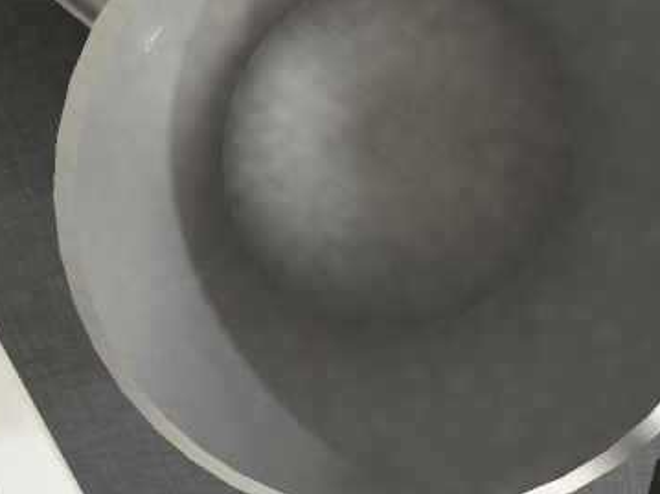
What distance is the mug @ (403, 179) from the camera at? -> 15.0 centimetres
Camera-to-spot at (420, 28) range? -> 14.0 centimetres
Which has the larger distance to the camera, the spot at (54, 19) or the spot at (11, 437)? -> the spot at (11, 437)
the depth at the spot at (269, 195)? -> 15.5 centimetres
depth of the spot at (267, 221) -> 15.7 centimetres
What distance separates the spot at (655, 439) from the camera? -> 16.6 centimetres
